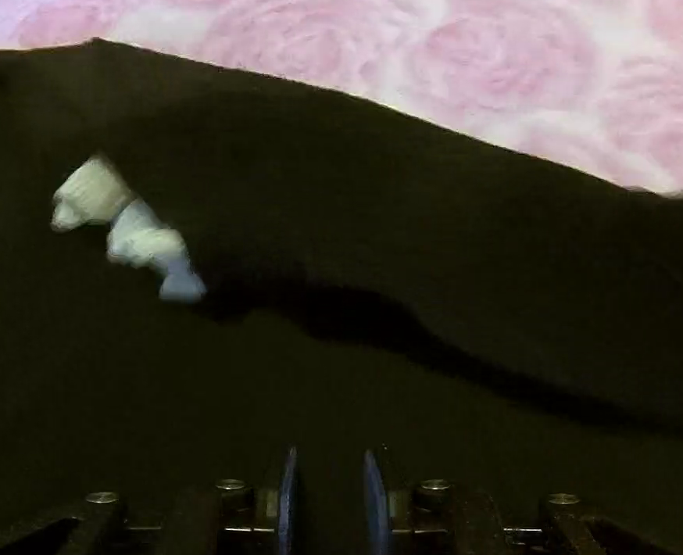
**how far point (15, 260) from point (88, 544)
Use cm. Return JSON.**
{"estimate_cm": 17.3}

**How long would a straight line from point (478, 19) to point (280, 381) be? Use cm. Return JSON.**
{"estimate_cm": 28.0}

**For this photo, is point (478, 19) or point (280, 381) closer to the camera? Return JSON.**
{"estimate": "point (280, 381)"}

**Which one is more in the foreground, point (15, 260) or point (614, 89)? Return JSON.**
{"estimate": "point (15, 260)"}

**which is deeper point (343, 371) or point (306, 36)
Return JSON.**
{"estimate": "point (306, 36)"}

